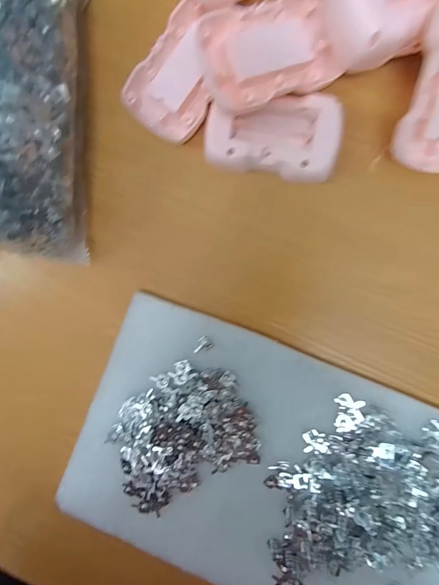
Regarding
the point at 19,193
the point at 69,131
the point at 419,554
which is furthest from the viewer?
the point at 419,554

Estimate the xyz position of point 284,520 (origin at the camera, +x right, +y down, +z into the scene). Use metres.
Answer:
(0.046, 0.164, 0.238)

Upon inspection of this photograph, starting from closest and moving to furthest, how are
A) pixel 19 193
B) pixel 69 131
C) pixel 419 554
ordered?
pixel 19 193, pixel 69 131, pixel 419 554

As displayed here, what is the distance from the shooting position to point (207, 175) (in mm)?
225

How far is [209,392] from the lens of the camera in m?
0.231

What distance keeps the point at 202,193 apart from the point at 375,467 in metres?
0.222

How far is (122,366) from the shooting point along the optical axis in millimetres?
238

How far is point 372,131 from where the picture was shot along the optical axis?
0.217m

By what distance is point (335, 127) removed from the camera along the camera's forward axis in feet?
0.670

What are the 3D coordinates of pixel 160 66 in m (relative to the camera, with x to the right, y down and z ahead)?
(-0.039, -0.150, 0.214)

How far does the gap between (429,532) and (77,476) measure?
0.253m

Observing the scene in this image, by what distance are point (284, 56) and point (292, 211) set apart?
0.301ft

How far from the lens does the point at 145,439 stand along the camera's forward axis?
0.780 feet

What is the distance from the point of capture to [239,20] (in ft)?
0.615

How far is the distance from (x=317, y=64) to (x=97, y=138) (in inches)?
6.08

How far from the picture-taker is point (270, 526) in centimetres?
24.0

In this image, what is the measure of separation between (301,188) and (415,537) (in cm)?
24.8

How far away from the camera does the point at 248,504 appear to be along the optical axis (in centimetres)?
23.8

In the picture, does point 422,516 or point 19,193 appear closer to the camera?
point 19,193

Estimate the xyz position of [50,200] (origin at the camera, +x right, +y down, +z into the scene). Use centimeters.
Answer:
(-10.6, -5.8, 20.2)

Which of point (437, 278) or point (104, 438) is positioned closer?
point (437, 278)

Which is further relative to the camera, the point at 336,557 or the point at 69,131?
the point at 336,557

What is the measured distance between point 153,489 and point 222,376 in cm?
10.0
